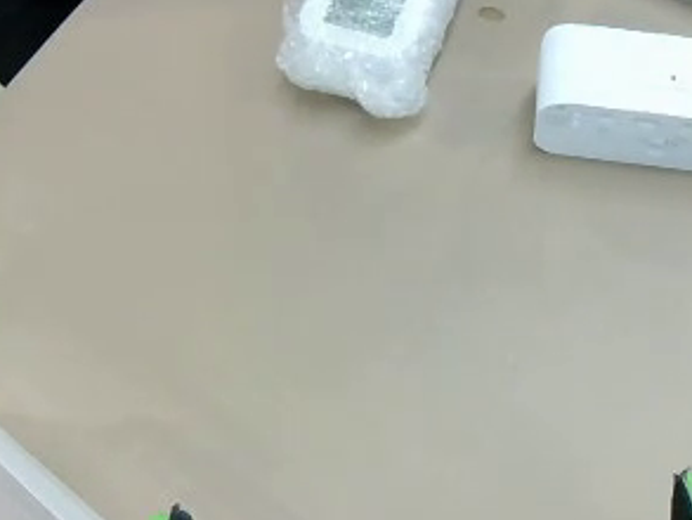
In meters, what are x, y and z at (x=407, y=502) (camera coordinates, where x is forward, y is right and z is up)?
(0.429, 0.031, -0.125)

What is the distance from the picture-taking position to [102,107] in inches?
20.68

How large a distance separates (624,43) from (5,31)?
0.568 meters

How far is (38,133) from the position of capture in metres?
0.528

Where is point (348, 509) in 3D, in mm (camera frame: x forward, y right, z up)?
(432, 1, -129)

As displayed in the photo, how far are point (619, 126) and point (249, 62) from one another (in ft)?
0.753

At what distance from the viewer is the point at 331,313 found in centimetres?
46.5

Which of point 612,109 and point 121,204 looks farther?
point 121,204

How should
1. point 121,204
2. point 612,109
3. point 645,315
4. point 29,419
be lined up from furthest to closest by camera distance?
point 121,204
point 29,419
point 645,315
point 612,109

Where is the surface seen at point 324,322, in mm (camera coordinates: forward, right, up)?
(464, -12, -34)

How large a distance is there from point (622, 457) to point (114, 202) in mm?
325

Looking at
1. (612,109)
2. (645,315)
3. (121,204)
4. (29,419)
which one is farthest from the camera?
(121,204)

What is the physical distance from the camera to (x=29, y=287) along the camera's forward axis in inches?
19.52

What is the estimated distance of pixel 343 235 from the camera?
18.79 inches

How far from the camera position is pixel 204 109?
515 millimetres

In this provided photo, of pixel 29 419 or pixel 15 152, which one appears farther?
pixel 15 152

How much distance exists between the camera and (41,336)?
48.5 centimetres

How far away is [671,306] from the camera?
0.439m

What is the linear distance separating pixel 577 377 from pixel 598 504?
0.224ft

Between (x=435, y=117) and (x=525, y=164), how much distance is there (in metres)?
0.060

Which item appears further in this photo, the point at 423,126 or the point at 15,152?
the point at 15,152

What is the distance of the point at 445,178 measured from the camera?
47.9cm

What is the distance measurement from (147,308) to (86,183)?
0.093 m
